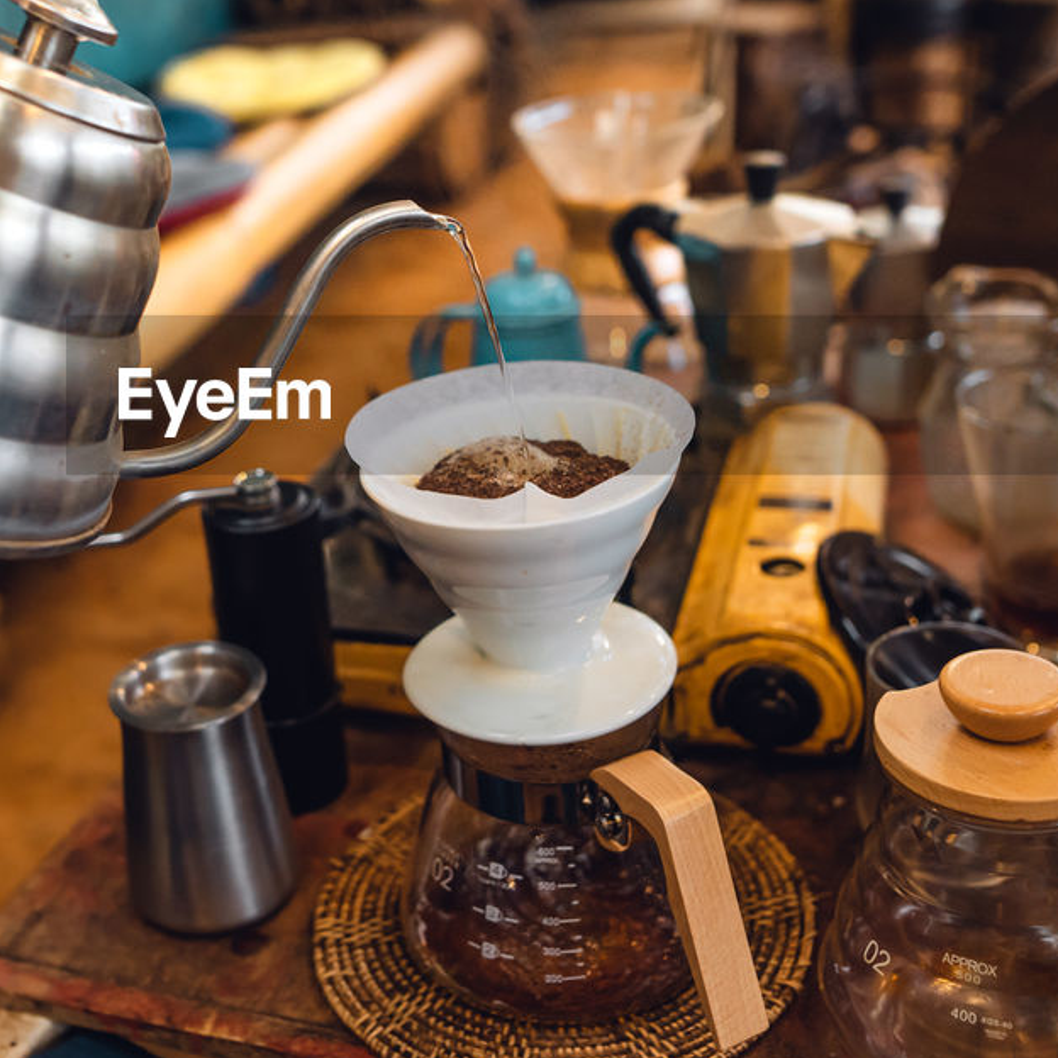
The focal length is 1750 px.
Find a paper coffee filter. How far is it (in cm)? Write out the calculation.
Location: (541, 412)
Opposite edges: (346, 451), (690, 426)
Size in the image = √((690 - 346)² + (451 - 426)²) = 345 px
Real size ≈ 11.6 cm
Distance from the camera = focal length × real size / size in the image = 1750 × 11.6 / 345 = 58.8 cm
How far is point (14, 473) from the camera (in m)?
0.505
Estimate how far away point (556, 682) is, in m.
0.587
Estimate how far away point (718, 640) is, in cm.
71.8
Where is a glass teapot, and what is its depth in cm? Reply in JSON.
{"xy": [1016, 907], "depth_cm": 56.2}
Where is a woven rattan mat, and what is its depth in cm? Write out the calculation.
Location: (538, 1046)
Opposite edges: (321, 985), (802, 980)
Size in the image = √((802 - 321)² + (985 - 980)²) = 481 px
Real size ≈ 17.1 cm
Distance from the camera = focal length × real size / size in the image = 1750 × 17.1 / 481 = 62.2 cm
